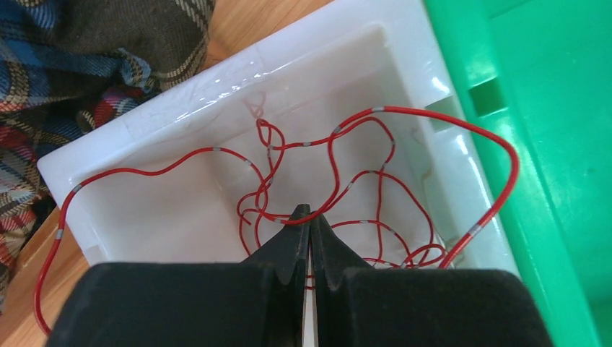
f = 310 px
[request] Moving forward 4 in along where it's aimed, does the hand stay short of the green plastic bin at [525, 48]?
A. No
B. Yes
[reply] A. No
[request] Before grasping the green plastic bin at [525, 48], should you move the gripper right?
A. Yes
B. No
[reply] A. Yes
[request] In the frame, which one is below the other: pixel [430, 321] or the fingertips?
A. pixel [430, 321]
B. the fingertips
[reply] A. pixel [430, 321]
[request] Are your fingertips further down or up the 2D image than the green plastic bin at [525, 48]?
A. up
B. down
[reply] B. down
